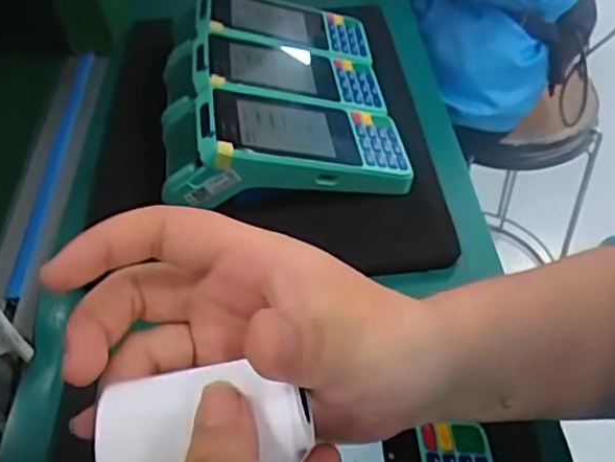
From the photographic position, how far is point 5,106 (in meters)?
0.625

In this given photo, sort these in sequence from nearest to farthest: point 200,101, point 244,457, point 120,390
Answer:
point 244,457, point 120,390, point 200,101

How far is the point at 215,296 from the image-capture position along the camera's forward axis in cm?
22.8

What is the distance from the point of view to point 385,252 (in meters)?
0.437

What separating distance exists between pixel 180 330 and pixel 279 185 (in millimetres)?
226

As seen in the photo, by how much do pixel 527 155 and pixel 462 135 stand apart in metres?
0.147

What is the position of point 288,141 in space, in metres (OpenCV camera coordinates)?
(-0.013, -0.063, 0.467)

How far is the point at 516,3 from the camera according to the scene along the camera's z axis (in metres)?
0.722

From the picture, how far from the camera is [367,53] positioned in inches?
22.83

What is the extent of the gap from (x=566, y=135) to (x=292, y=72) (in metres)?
0.675

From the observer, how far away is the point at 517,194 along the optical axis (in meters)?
1.426

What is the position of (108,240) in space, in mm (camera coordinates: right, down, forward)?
(-62, 3, 205)

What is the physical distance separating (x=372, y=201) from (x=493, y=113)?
20.60 inches

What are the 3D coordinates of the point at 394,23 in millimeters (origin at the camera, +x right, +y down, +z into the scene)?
(101, -241, 764)

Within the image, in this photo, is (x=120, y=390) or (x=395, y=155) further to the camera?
(x=395, y=155)

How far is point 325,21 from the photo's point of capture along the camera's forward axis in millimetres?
618

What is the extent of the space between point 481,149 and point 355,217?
62.1 cm

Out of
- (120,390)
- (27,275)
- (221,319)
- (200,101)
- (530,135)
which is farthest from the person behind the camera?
(530,135)

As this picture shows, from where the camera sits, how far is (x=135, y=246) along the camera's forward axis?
0.684 ft

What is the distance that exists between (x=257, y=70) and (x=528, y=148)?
66.5cm

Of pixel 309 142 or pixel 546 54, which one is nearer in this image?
pixel 309 142

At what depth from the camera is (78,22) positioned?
0.621 m

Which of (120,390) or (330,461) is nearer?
(120,390)
